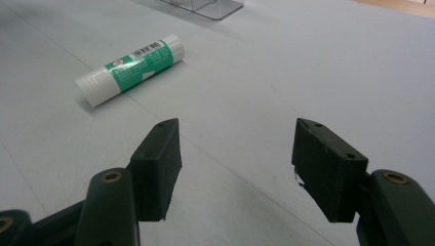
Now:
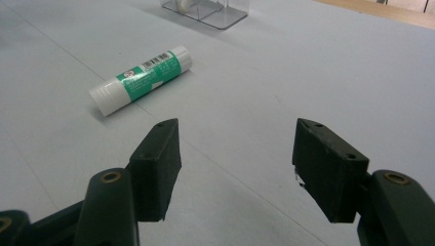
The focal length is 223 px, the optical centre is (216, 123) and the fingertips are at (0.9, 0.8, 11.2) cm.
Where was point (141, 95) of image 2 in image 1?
[131, 85]
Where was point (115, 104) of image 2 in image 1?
[104, 94]
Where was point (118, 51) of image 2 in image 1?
[109, 42]
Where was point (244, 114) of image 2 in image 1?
[239, 104]
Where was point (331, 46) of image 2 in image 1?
[329, 36]
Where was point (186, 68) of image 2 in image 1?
[178, 58]
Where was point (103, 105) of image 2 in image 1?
[91, 95]
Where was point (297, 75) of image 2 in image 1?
[293, 65]
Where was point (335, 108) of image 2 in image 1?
[334, 97]
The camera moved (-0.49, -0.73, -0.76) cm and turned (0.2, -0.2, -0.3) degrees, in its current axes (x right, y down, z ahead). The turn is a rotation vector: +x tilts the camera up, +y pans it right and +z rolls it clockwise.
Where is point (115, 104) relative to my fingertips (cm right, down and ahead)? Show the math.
Match in image 1: (104, 94)
Lens distortion: small
Without the rotation = (104, 94) rotated by (-0.2, 0.2, 0.3) degrees = (105, 94)
Parallax in x = 105 - 115 = -10 px
Pixels from centre = 105 - 216 = -111 px
Depth = (focal length * move right - pixels from centre * move ahead) / parallax = (223 * (-0.49) - (-111) * (-0.76)) / (-10) = (-109.27 - 84.36) / (-10) = -193.63 / (-10) = 19.4 cm
Right of the camera = (x - centre x) * depth / focal length = (115 - 216) * 19.4 / 223 = -8.8 cm
Down from the camera = (y - centre y) * depth / focal length = (104 - 123) * 19.4 / 223 = -1.7 cm
Offset = (right, down, depth) - fingertips = (-8.8, -1.7, 19.4) - (0.9, 0.8, 11.2) = (-9.7, -2.5, 8.2) cm
Would closing now pinch that exact spot? no
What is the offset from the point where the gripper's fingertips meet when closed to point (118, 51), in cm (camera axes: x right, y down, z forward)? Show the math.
Match in image 1: (109, 42)
Lens distortion: small
Without the rotation = (109, 42) rotated by (-0.2, 0.2, 0.3) degrees = (111, 42)
Parallax in y = 42 - 51 = -9 px, too small to triangulate
Depth: about 26.2 cm
Right of the camera = (x - centre x) * depth / focal length = (118 - 216) * 26.2 / 223 = -11.5 cm
Down from the camera = (y - centre y) * depth / focal length = (51 - 123) * 26.2 / 223 = -8.5 cm
Offset = (right, down, depth) - fingertips = (-11.5, -8.5, 26.2) - (0.9, 0.8, 11.2) = (-12.4, -9.3, 15.0) cm
Would closing now pinch that exact spot? no
